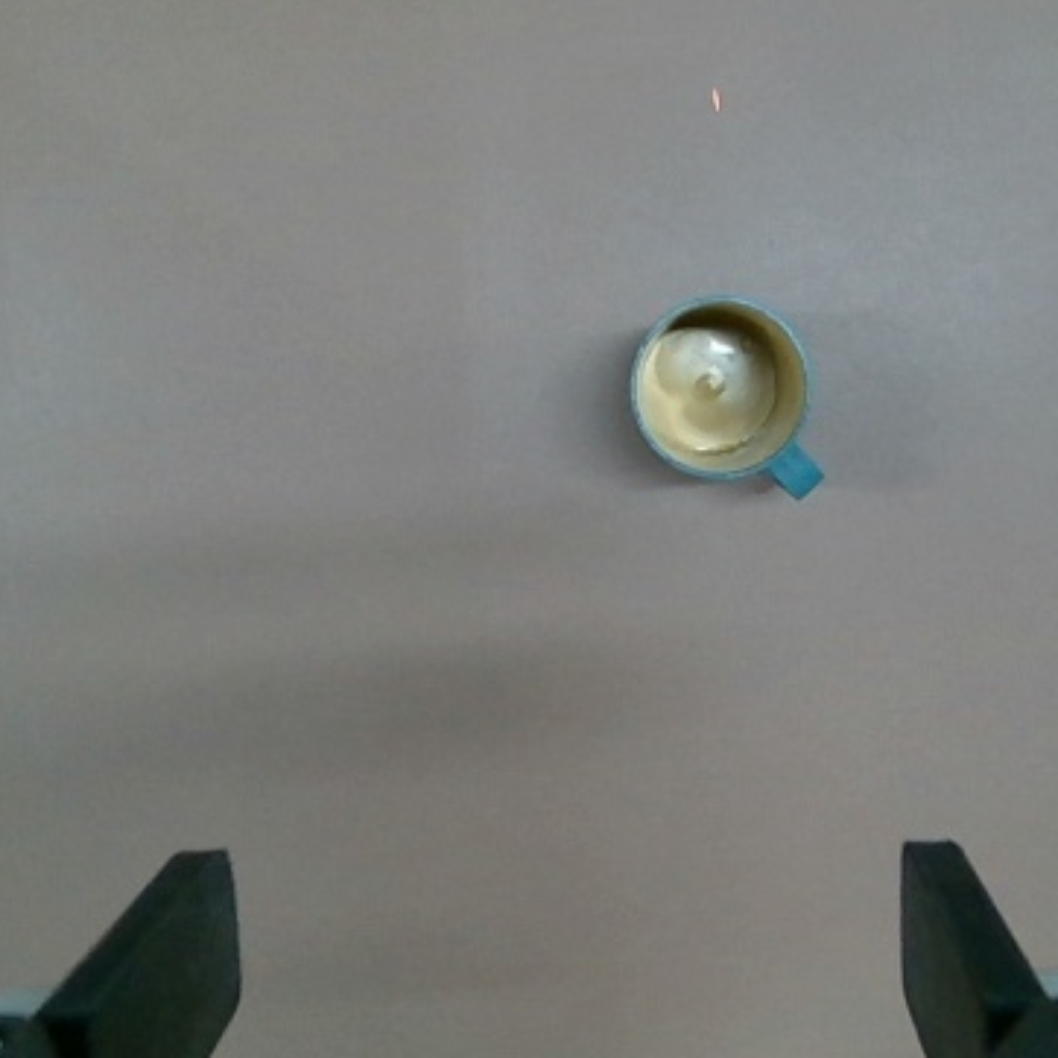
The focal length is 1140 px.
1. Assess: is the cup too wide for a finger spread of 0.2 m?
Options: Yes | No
No
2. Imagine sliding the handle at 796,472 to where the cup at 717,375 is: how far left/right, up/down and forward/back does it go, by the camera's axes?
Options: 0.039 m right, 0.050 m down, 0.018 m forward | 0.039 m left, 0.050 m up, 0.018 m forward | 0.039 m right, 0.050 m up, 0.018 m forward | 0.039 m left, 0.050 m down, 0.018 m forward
0.039 m left, 0.050 m up, 0.018 m forward
